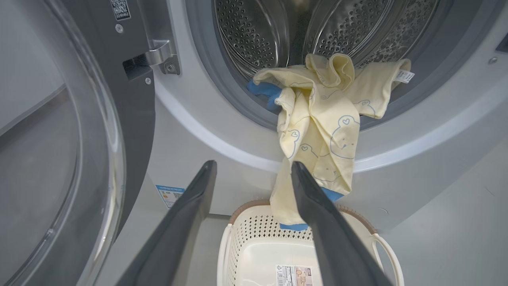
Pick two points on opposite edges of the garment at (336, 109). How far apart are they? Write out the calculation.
True size ≈ 23.8 cm
Edge pixels: (329, 58), (349, 192)
Size in the image = sqrt((349 - 329)^2 + (192 - 58)^2) = 135 px
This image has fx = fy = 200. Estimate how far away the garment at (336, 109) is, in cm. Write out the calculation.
Depth = focal length * true size / size in the image = 200 * 23.8 / 135 = 35.3 cm
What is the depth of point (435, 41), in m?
0.244
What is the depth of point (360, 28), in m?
0.508
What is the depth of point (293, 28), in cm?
51.1
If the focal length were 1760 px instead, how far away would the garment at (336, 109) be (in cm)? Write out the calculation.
Depth = focal length * true size / size in the image = 1760 * 23.8 / 135 = 310.3 cm
